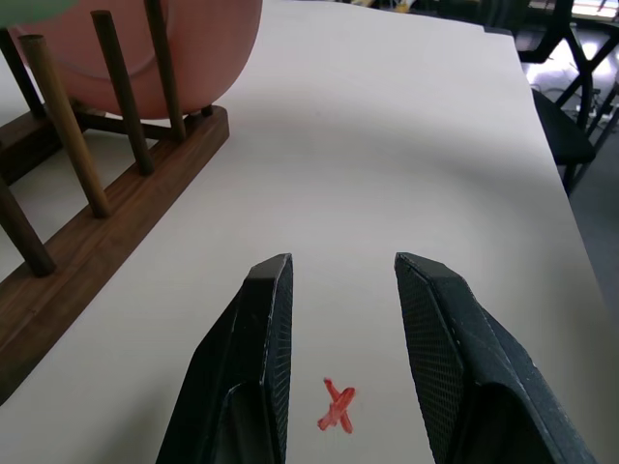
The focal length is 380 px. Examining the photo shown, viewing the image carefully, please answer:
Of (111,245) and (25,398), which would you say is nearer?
(25,398)

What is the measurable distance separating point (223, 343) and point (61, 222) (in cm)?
18.3

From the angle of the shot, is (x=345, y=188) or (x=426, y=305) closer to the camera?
(x=426, y=305)

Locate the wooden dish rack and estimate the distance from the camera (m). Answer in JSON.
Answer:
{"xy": [88, 232], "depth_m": 0.172}

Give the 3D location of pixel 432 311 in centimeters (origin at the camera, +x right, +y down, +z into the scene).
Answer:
(2.3, 1.5, 7.1)

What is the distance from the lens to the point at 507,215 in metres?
0.227

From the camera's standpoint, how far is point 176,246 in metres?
0.192

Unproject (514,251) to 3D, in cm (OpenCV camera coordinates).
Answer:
(11.1, 1.0, 20.4)

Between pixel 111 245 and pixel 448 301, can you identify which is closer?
pixel 448 301

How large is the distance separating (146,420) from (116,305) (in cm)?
5.5

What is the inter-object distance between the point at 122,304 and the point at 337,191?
0.131 metres

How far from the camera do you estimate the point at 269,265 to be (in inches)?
3.41

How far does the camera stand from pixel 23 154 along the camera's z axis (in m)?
0.232

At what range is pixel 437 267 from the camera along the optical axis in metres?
0.082

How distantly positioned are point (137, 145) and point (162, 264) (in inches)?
2.52

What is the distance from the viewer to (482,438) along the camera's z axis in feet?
0.197

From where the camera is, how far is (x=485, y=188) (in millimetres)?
246

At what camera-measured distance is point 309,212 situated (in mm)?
217
